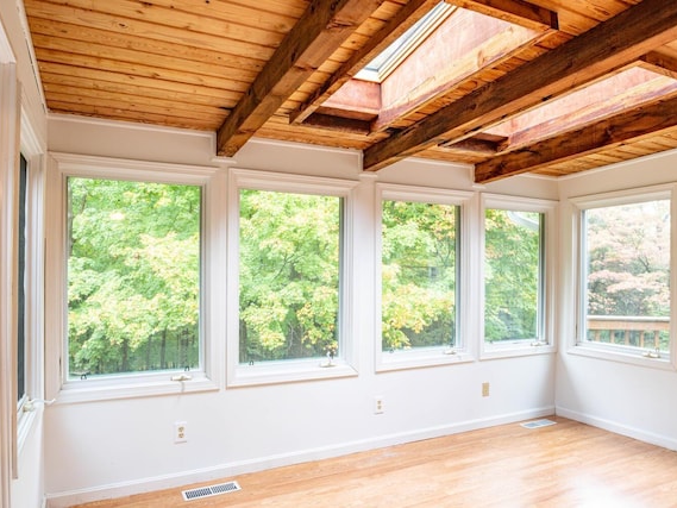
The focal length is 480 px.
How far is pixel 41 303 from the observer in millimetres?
2547

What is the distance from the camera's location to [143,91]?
2.38 m

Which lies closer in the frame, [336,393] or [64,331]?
[64,331]

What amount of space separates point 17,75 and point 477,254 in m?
3.40

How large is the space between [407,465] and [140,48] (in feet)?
9.64

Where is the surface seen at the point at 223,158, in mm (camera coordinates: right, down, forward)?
(-754, -621, 3120)

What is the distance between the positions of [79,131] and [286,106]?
4.06 feet

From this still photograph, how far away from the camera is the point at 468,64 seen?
2.03 metres

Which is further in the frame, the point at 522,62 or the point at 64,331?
the point at 64,331

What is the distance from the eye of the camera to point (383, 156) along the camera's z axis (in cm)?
332

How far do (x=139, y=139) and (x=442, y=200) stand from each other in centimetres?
232

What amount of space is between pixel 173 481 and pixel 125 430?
441 mm

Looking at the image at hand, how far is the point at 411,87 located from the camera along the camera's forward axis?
245cm

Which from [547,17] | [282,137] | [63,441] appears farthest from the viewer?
[282,137]

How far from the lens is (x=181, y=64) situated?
6.83 feet

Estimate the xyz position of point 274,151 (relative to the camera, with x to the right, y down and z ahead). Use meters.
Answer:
(-0.44, -0.71, 3.30)

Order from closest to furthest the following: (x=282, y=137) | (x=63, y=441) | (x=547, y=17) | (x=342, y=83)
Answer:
(x=547, y=17) → (x=342, y=83) → (x=63, y=441) → (x=282, y=137)

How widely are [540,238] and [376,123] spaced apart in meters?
2.46

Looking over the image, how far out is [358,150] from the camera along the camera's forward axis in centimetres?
357

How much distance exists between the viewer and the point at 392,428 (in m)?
3.67

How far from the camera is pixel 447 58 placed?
2169 mm

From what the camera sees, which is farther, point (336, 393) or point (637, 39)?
point (336, 393)

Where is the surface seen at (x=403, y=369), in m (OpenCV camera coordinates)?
(0.51, 0.90, 3.71)
